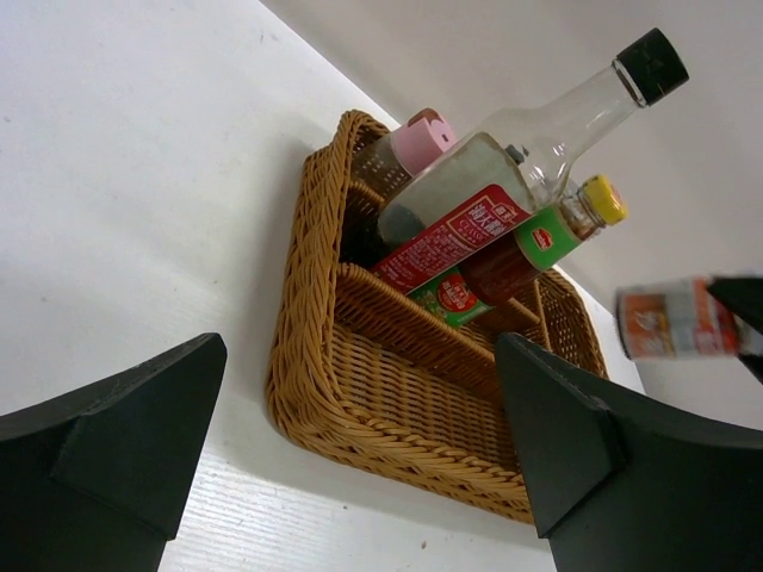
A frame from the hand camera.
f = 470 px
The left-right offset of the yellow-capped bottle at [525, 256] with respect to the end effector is 0.106 meters right.
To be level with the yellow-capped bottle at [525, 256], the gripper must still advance 0.131 meters.
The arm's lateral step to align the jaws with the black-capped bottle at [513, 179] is 0.083 meters right.
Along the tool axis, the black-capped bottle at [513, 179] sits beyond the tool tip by 0.131 meters.
